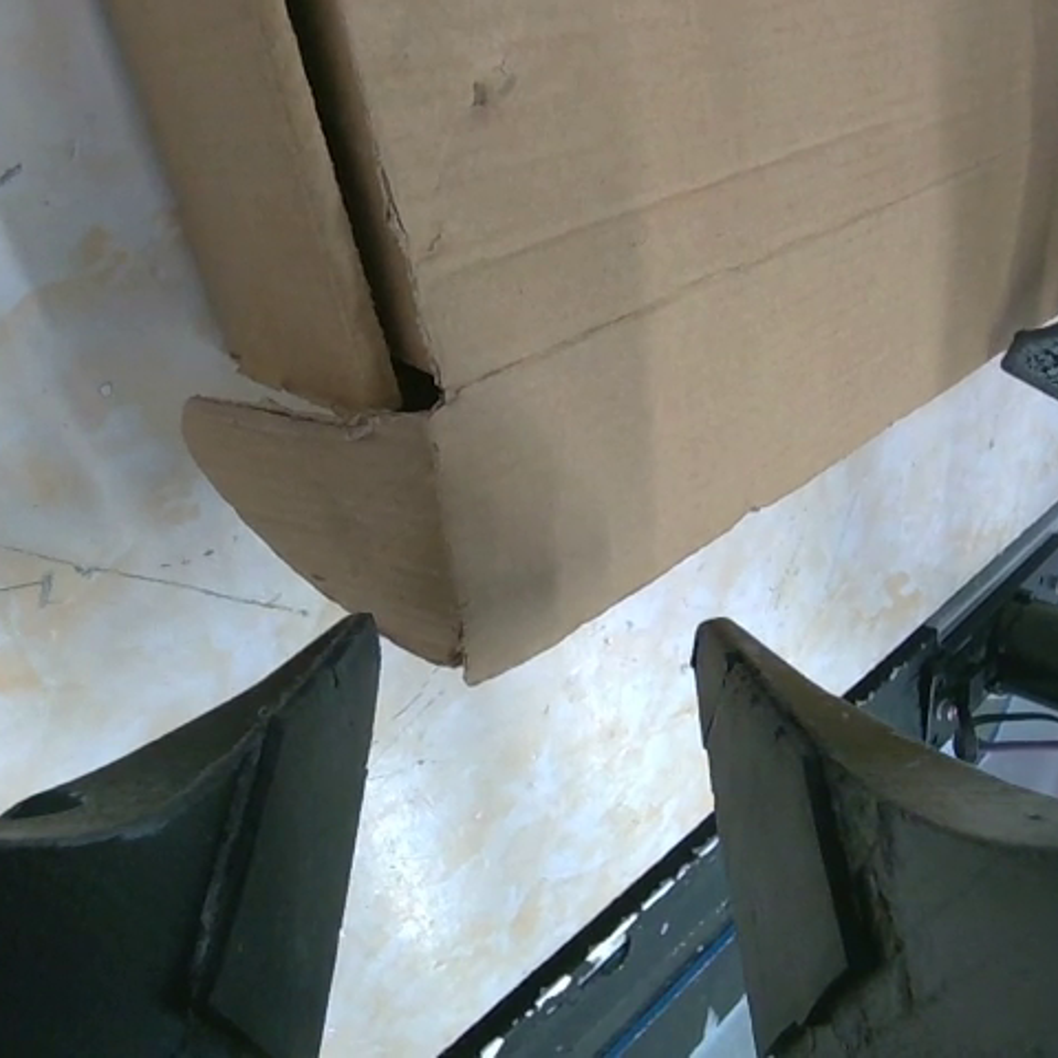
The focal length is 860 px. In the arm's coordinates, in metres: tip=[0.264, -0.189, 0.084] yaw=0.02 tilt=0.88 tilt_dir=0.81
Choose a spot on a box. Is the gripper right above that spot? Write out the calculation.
Box: pixel (708, 245)
Where the gripper would land: (547, 641)
Error right in the image: about 0.035 m
Error up in the image: about 0.066 m
Image right, in the arm's axes = (cos(yaw), sin(yaw)) = (cos(0.02), sin(0.02)) = (1.000, 0.020)
Image up, in the arm's axes = (-sin(yaw), cos(yaw)) = (-0.020, 1.000)
Move = error right * image right + error up * image up = 0.035 * (1.000, 0.020) + 0.066 * (-0.020, 1.000) = (0.034, 0.067) m
Target = tip + move = (0.264, -0.189) + (0.034, 0.067) = (0.298, -0.122) m
Length of the move = sqrt(0.034^2 + 0.067^2) = 0.075 m
Lined up (within 0.02 m)? 0.075 >= 0.02, so no
